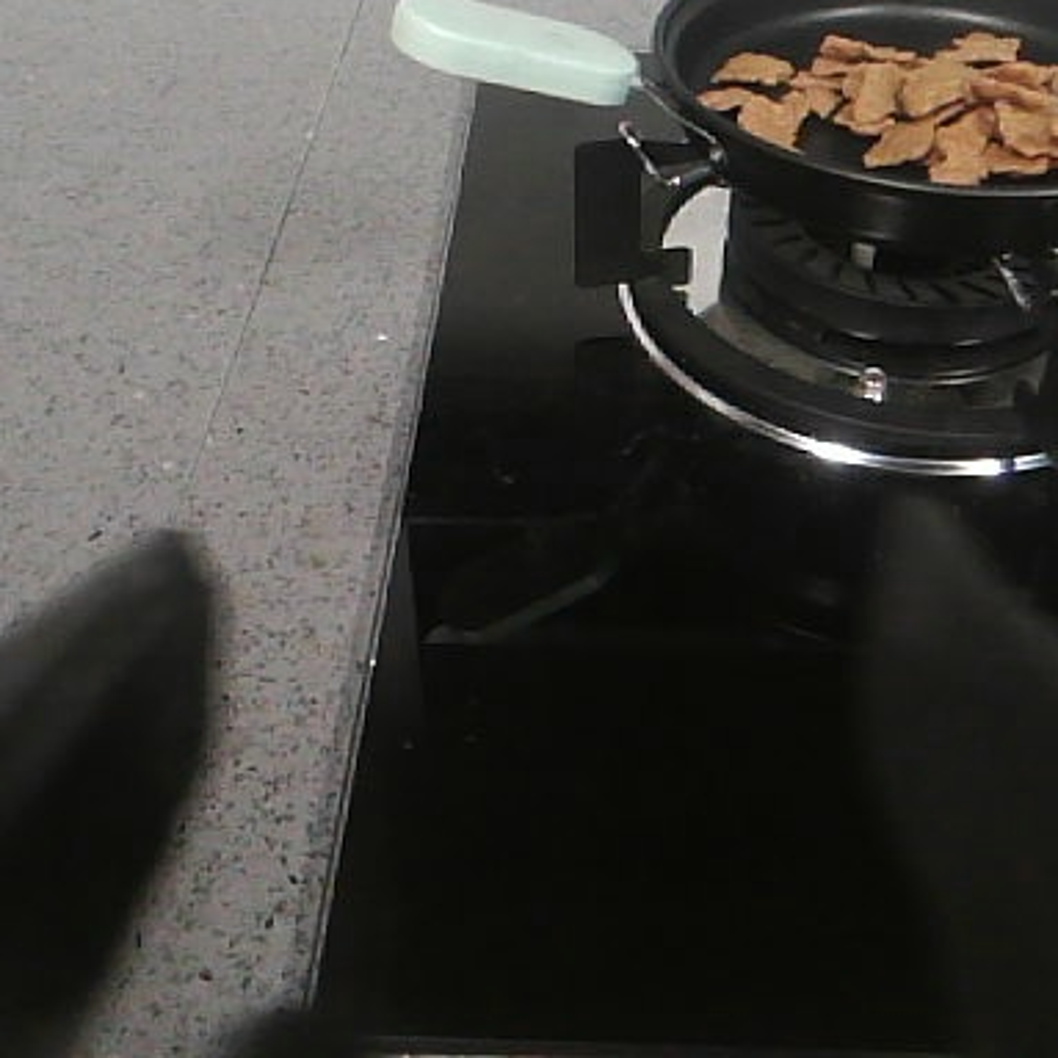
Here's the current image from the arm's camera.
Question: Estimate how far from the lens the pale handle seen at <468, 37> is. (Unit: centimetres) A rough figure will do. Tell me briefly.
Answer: From the lens, the pale handle seen at <468, 37> is about 33 centimetres away.

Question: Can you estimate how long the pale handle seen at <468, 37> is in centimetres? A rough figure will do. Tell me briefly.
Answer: The maximum extent of the pale handle seen at <468, 37> is roughly 6 centimetres.

